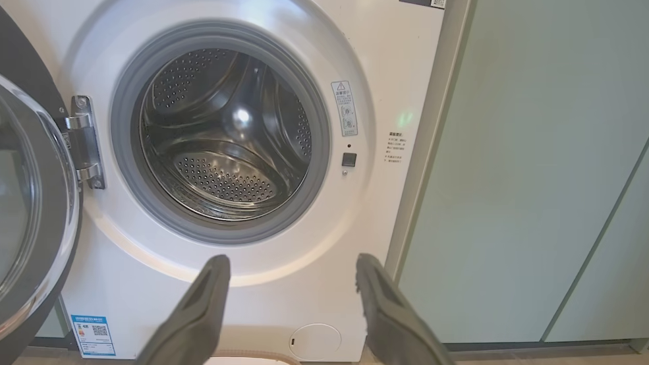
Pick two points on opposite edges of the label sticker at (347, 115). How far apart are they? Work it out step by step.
Physical size ≈ 8.0 cm
Endpoints: (340, 81), (351, 135)
Apparent size = sqrt((351 - 340)^2 + (135 - 81)^2) = 55 px
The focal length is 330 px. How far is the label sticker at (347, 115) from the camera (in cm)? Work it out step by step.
Depth = focal length * physical size / apparent size = 330 * 8.0 / 55 = 48.0 cm
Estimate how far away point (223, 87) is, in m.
0.47
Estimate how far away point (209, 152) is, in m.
0.50
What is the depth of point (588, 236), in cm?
63.0
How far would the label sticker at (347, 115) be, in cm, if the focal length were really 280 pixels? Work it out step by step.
Depth = focal length * physical size / apparent size = 280 * 8.0 / 55 = 40.7 cm
